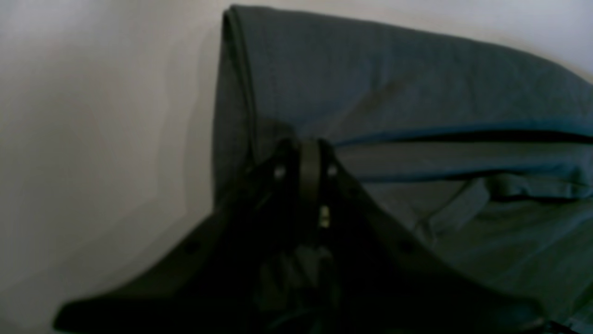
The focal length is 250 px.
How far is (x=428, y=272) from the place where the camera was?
0.057m

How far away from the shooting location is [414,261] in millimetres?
60

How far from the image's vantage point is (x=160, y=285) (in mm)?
54

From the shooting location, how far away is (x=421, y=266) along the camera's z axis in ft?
0.191
